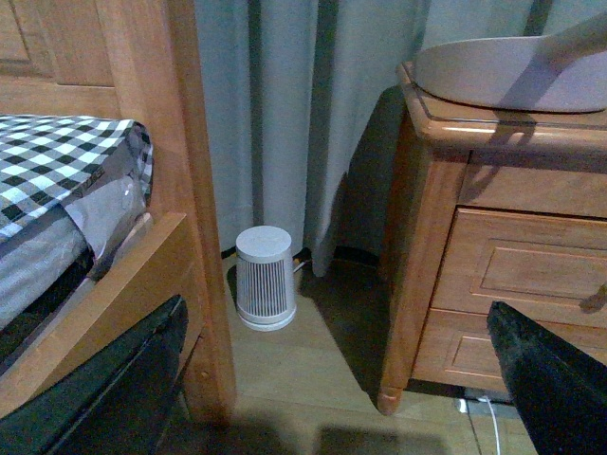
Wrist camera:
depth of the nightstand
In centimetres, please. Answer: 42.2 centimetres
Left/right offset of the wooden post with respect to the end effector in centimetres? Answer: 12.2 centimetres left
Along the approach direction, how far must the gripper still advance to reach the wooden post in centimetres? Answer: 29.0 centimetres
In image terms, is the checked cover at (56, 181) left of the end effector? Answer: yes
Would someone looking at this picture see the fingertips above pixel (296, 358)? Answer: yes
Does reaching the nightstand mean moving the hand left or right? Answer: right
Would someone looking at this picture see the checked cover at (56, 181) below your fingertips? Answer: no
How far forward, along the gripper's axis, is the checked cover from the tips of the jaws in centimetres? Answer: 16.2 centimetres
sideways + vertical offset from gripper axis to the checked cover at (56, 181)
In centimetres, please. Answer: 17.7 centimetres left / 2.8 centimetres down
